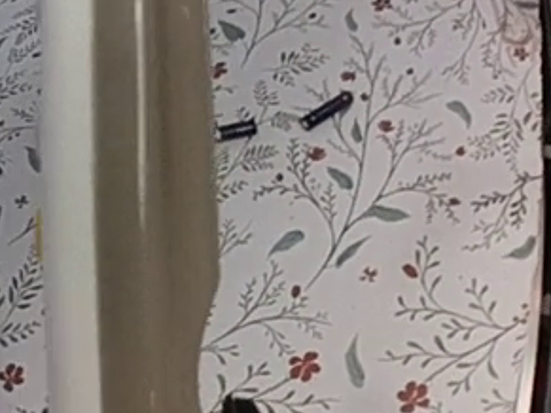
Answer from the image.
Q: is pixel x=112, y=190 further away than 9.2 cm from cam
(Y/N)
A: N
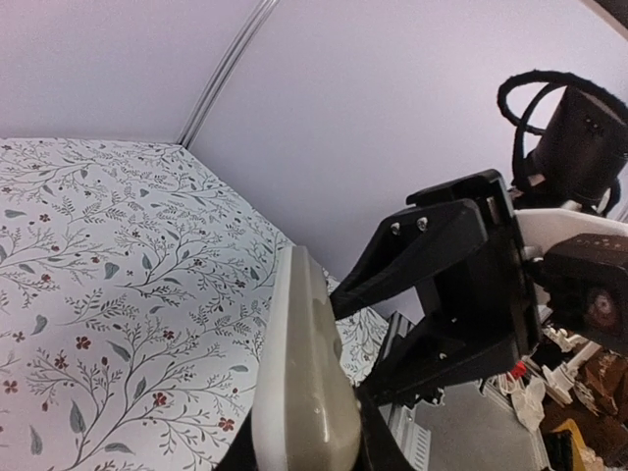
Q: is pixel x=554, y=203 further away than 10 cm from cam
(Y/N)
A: Y
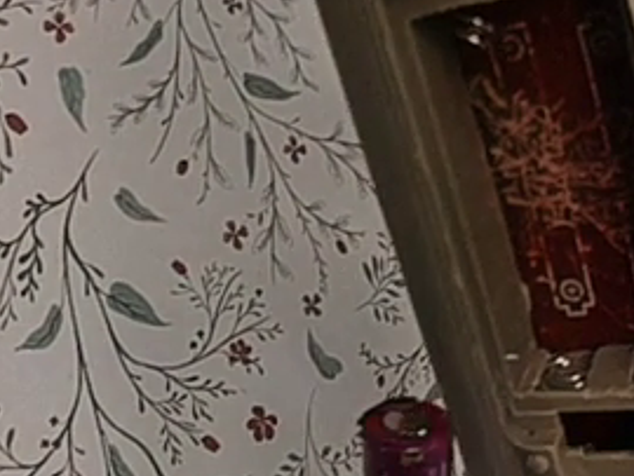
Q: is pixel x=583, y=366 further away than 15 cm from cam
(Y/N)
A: N
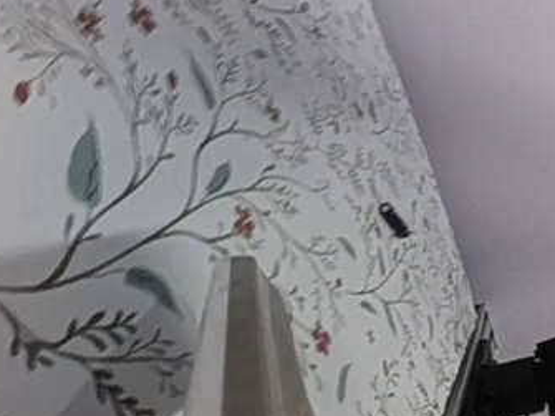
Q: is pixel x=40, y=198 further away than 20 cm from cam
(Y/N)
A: N
